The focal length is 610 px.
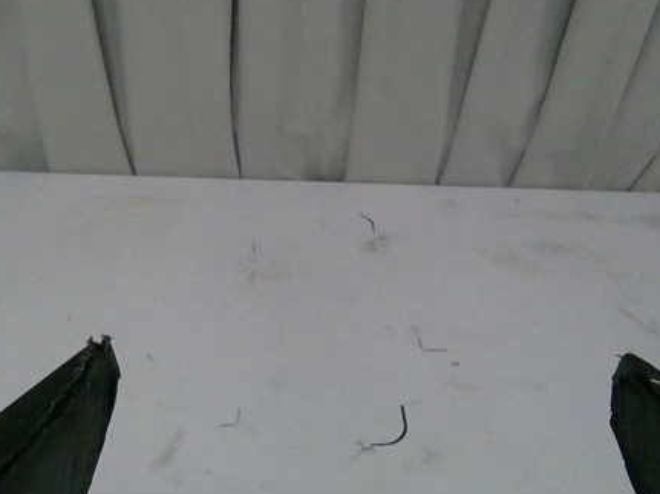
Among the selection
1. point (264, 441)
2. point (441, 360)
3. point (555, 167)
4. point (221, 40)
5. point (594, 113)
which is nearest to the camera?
point (264, 441)

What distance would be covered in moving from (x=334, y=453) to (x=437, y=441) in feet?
0.225

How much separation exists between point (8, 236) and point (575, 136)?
0.593 metres

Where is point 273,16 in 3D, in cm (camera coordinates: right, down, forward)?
(-5.4, -22.1, 57.2)

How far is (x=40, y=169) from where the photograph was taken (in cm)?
69.0

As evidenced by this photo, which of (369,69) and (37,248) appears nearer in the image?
(37,248)

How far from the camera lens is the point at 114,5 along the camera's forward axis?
1.861 feet

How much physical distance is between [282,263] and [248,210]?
10.1 cm

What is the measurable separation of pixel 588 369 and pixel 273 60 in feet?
1.306

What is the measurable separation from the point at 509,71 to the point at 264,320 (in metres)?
0.351

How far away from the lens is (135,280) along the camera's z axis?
1.753 feet

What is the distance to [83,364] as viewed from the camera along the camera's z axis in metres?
0.089

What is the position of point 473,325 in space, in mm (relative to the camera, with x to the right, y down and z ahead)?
(118, 64, 512)

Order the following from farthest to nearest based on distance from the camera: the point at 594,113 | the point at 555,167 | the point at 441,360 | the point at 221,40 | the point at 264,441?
1. the point at 555,167
2. the point at 594,113
3. the point at 221,40
4. the point at 441,360
5. the point at 264,441

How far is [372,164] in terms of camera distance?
68.7 centimetres

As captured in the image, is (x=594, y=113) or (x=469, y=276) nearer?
(x=469, y=276)

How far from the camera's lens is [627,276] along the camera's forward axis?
58.4 cm

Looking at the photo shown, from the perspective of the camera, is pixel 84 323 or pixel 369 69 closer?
pixel 84 323

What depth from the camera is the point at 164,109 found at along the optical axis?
0.630 meters

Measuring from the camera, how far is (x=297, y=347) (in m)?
0.476

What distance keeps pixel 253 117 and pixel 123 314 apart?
10.23 inches

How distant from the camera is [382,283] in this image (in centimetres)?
55.1

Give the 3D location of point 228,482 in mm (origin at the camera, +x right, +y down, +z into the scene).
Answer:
(-61, 142, 372)
